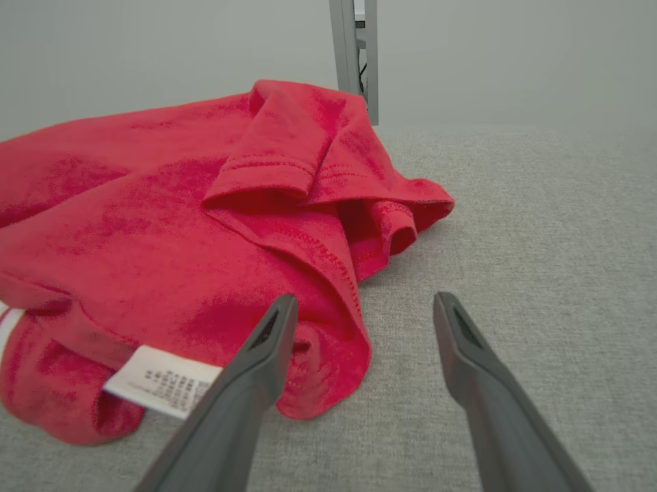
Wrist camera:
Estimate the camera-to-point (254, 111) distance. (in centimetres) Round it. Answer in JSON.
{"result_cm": 21}

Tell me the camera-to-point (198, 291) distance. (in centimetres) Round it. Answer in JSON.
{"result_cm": 12}

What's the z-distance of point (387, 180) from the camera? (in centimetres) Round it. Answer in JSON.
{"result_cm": 16}

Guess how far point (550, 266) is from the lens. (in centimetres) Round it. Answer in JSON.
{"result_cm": 16}

